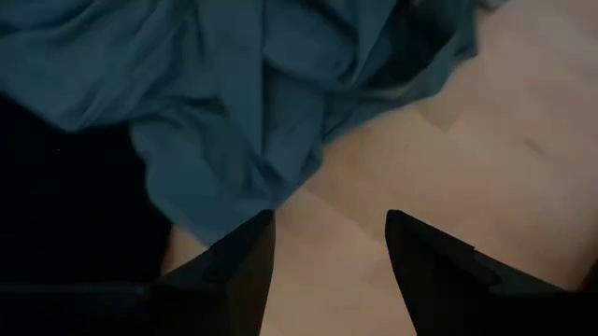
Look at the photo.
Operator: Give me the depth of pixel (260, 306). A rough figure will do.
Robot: 3 in
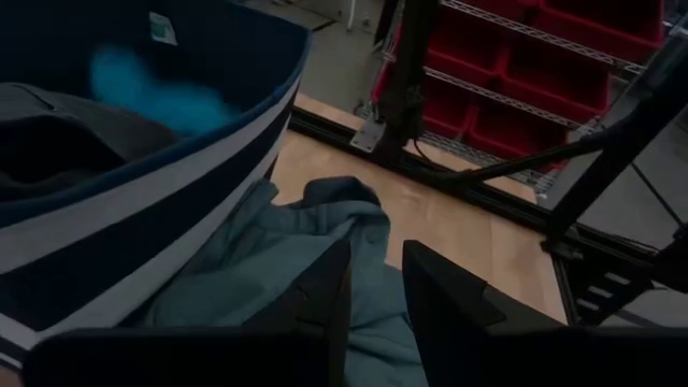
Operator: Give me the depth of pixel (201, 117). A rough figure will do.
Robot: 18 in
